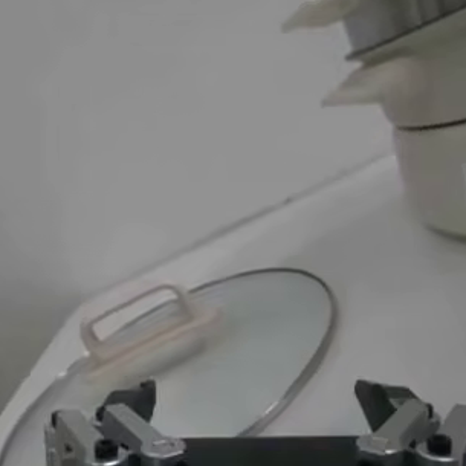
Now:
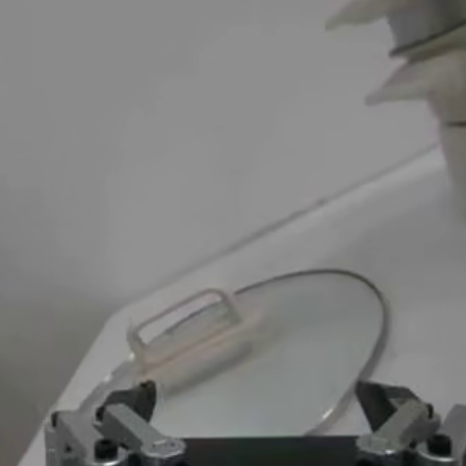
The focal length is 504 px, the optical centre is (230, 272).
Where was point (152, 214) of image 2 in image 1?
[116, 209]
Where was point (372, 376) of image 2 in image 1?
[317, 372]
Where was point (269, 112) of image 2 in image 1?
[235, 111]
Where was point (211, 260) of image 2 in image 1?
[175, 257]
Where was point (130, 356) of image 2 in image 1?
[85, 352]
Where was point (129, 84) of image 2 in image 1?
[94, 77]
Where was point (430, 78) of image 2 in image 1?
[380, 83]
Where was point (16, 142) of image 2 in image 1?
out of view
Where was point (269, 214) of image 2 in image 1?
[234, 213]
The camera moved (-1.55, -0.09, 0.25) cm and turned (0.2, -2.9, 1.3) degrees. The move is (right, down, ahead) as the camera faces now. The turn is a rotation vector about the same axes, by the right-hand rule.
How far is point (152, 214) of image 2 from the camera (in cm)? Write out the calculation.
Same point in image 1: (116, 209)
Lens distortion: small
With the camera's turn undone = (116, 209) rotated by (-0.2, 2.9, -1.3) degrees = (141, 214)
Disparity in x = 141 − 152 = -11 px
Pixels from centre = 141 − 230 = -89 px
Depth = (focal length × move right − pixels from centre × move ahead) / disparity = (504 × (-1.55) − (-89) × 0.25) / (-11) = (-781.2 − (-22.25)) / (-11) = -758.95 / (-11) = 69.0 cm
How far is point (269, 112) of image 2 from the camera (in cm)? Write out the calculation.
Same point in image 1: (235, 111)
Lens distortion: small
With the camera's turn undone = (235, 111) rotated by (-0.2, 2.9, -1.3) degrees = (257, 112)
Disparity in x = 257 − 269 = -12 px
Pixels from centre = 257 − 230 = 27 px
Depth = (focal length × move right − pixels from centre × move ahead) / disparity = (504 × (-1.55) − 27 × 0.25) / (-12) = (-781.2 − 6.75) / (-12) = -787.95 / (-12) = 65.7 cm
